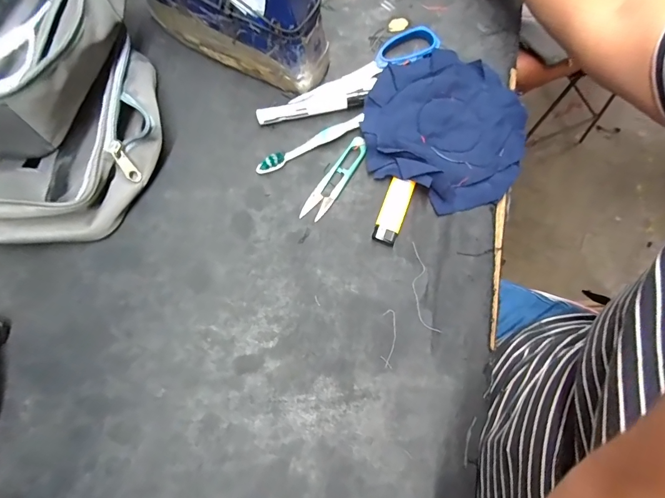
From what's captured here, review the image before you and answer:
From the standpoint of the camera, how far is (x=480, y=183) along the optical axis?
0.369 metres

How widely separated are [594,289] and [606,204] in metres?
0.316

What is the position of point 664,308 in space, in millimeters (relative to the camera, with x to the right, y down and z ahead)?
(179, 32, 193)

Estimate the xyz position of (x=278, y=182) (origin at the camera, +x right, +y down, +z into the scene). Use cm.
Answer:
(-5.6, -6.9, 37.3)

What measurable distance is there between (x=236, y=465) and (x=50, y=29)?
0.409 m

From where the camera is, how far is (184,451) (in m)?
0.319

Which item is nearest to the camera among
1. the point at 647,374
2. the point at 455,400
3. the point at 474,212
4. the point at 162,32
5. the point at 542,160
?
the point at 647,374

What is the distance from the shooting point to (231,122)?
1.275ft

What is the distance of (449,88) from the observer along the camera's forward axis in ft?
1.251

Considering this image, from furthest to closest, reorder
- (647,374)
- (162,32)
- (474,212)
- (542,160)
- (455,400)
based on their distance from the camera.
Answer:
(542,160)
(162,32)
(474,212)
(455,400)
(647,374)

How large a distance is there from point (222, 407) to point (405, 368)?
0.172 meters

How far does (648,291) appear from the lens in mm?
203

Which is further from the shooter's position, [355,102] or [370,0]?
[370,0]

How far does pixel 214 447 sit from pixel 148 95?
0.343 meters

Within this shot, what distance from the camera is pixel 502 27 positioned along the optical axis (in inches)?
16.45

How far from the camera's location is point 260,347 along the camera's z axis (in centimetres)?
33.8

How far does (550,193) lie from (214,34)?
1273mm

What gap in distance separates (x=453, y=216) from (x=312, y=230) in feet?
0.476

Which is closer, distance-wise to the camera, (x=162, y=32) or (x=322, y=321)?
(x=322, y=321)

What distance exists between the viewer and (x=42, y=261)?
354 millimetres

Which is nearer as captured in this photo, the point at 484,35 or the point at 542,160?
the point at 484,35

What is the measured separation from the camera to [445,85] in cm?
38.2

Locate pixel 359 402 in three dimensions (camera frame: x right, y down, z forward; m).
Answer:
(0.025, 0.140, 0.327)
